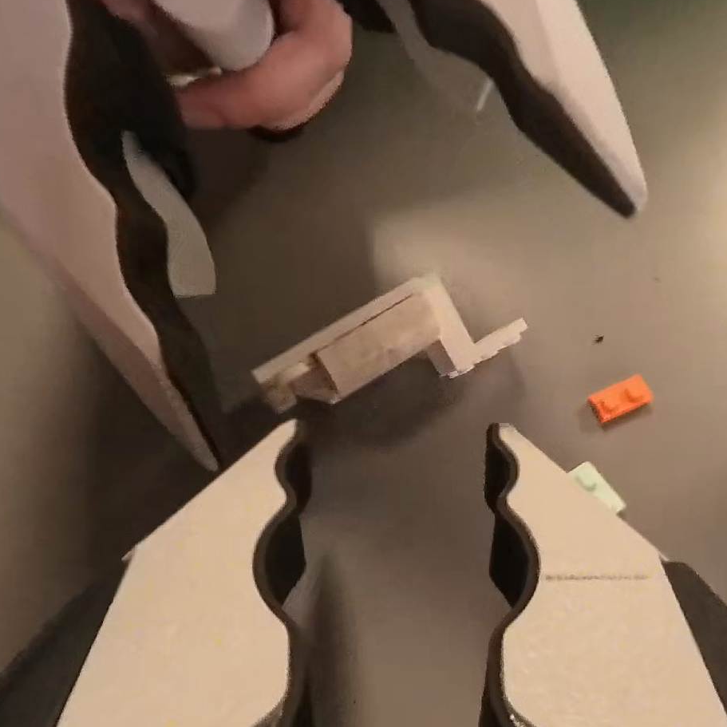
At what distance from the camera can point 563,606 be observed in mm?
80

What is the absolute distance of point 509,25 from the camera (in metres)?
0.111

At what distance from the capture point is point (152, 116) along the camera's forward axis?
15.8 cm

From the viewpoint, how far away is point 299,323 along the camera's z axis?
0.674 feet

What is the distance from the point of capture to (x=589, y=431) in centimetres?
17.8

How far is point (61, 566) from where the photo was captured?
0.561ft

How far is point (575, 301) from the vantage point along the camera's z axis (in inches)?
7.92

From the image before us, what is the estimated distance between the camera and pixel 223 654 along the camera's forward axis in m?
0.075

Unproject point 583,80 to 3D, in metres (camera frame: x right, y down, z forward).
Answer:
(0.036, -0.043, 0.112)

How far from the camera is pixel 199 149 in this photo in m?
0.247
